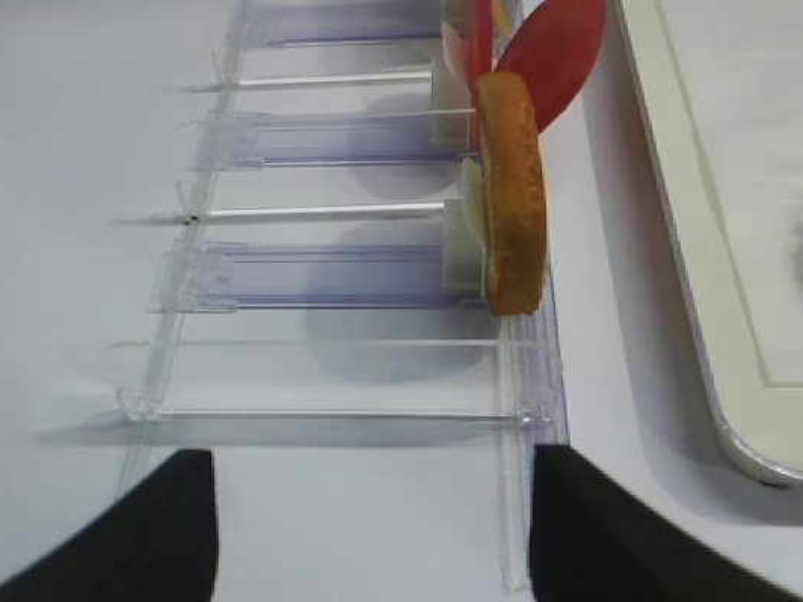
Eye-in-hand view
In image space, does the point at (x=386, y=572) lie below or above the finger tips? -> Below
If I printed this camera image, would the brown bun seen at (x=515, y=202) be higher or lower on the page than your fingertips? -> Higher
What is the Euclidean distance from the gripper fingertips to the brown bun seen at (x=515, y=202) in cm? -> Roughly 16.5 cm
